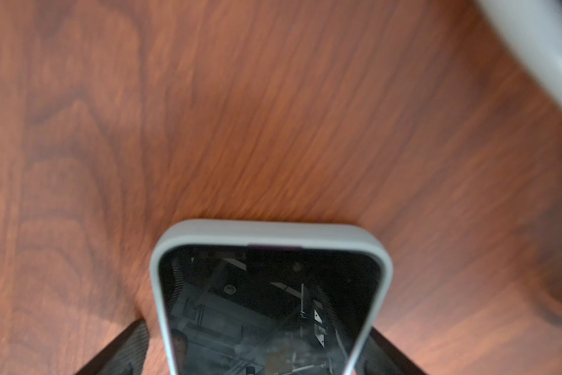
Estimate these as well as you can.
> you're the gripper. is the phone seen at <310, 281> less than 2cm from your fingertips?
no
